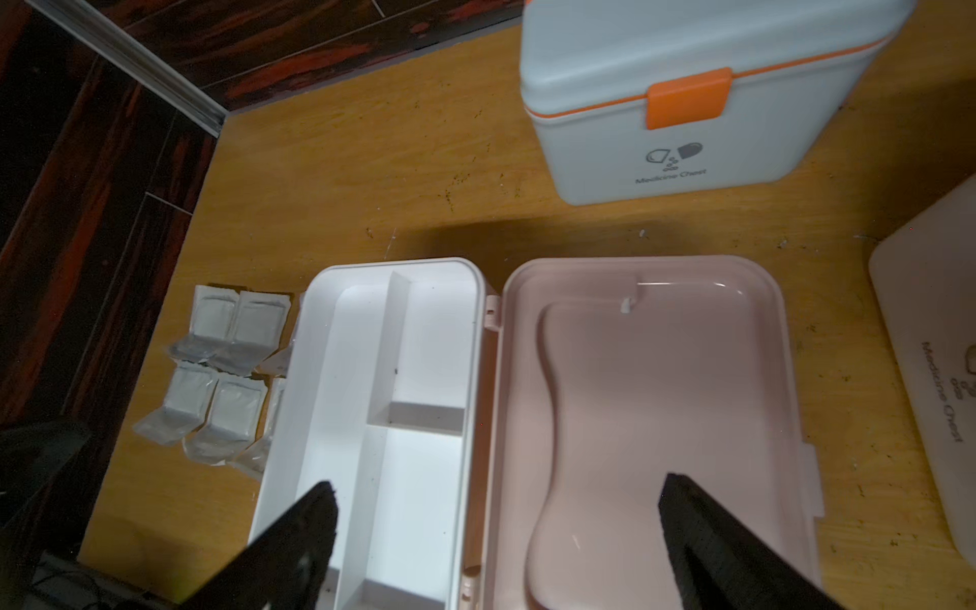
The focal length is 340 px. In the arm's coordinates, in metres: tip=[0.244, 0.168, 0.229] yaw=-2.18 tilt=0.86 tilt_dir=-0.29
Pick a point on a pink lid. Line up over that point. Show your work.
Pink lid: pixel (661, 396)
Where the gripper would land: (565, 462)
Offset right in the image ≈ 0.057 m
Offset up in the image ≈ 0.036 m
Image right, in the arm's axes = (cos(yaw), sin(yaw)) = (cos(-2.18), sin(-2.18)) = (-0.572, -0.820)
Image up, in the arm's axes = (-sin(yaw), cos(yaw)) = (0.820, -0.572)
Move = offset right × image right + offset up × image up = 0.057 × (-0.572, -0.820) + 0.036 × (0.820, -0.572) = (-0.003, -0.067) m
Target = tip + move = (0.244, 0.168) + (-0.003, -0.067) = (0.241, 0.101) m
Length of the move = √((-0.003)² + (-0.067)²) = 0.067 m
Lined up to begin with (within 0.02 m)? 0.067 ≥ 0.02, so no
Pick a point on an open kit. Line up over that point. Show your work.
Open kit: pixel (402, 269)
Where the gripper would land: (565, 462)
Offset right in the image ≈ -0.106 m
Offset up in the image ≈ 0.120 m
Image right, in the arm's axes = (cos(yaw), sin(yaw)) = (cos(-2.18), sin(-2.18)) = (-0.572, -0.820)
Image up, in the arm's axes = (-sin(yaw), cos(yaw)) = (0.820, -0.572)
Move = offset right × image right + offset up × image up = -0.106 × (-0.572, -0.820) + 0.120 × (0.820, -0.572) = (0.159, 0.018) m
Target = tip + move = (0.244, 0.168) + (0.159, 0.018) = (0.403, 0.186) m
Length of the move = √(0.159² + 0.018²) = 0.160 m
Lined up to begin with (within 0.02 m)? 0.160 ≥ 0.02, so no
